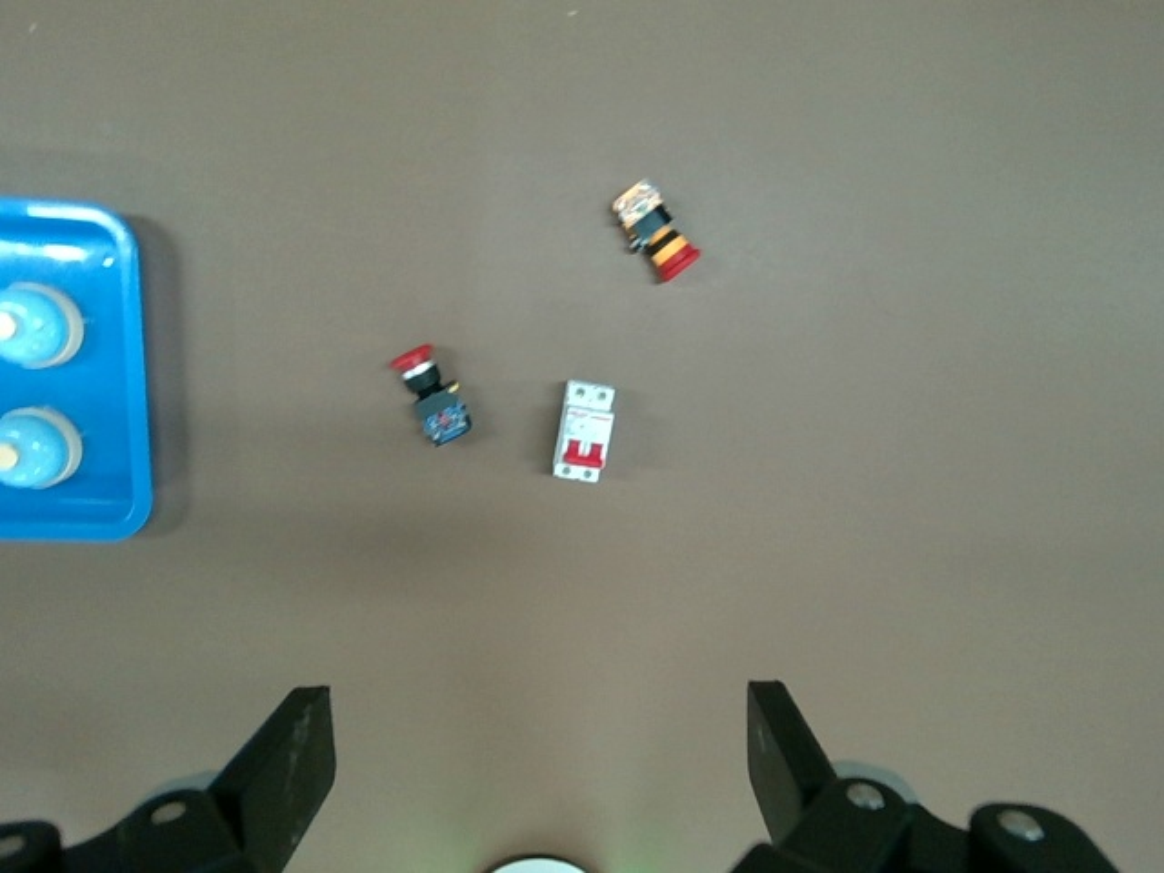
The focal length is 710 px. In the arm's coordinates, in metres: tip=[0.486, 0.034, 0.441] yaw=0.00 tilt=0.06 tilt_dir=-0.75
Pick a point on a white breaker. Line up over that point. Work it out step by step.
White breaker: at (588, 410)
Spot straight below the gripper: (543, 426)
Error right in the picture ≈ 0.035 m
Error up in the picture ≈ 0.020 m
Picture right, in the arm's axes = (cos(yaw), sin(yaw)) = (cos(0.00), sin(0.00)) = (1.000, 0.000)
Picture up, in the arm's axes = (-sin(yaw), cos(yaw)) = (0.000, 1.000)
Move = error right * picture right + error up * picture up = 0.035 * (1.000, 0.000) + 0.020 * (0.000, 1.000) = (0.035, 0.020) m
Target = tip + move = (0.486, 0.034) + (0.035, 0.020) = (0.521, 0.054) m
Length of the move = sqrt(0.035^2 + 0.020^2) = 0.040 m
Already lined up (within 0.02 m)? 0.040 >= 0.02, so no
